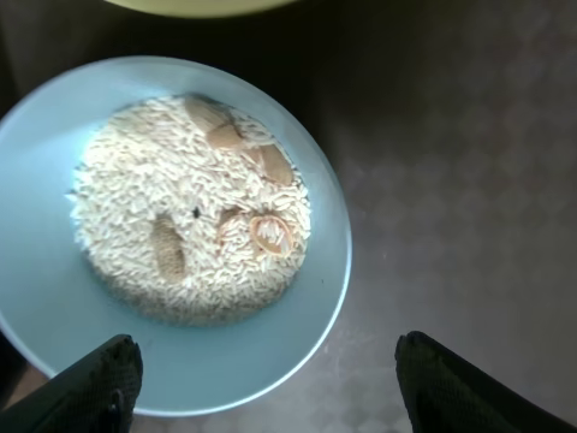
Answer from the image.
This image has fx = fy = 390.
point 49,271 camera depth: 14.1 cm
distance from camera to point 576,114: 16.2 cm
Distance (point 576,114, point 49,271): 21.5 cm
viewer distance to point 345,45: 15.0 cm
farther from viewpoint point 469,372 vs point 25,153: Point 25,153
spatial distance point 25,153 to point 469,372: 13.4 cm
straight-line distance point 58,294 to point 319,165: 10.9 cm
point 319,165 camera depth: 11.8 cm
